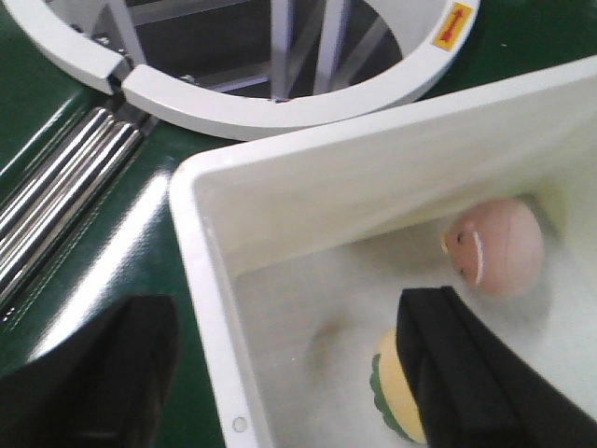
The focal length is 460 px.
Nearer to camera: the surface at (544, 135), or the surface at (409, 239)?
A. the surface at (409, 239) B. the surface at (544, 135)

B. the surface at (544, 135)

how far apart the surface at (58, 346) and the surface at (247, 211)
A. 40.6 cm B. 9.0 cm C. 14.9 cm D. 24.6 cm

D. 24.6 cm

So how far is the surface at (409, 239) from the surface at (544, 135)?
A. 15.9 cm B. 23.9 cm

A. 15.9 cm

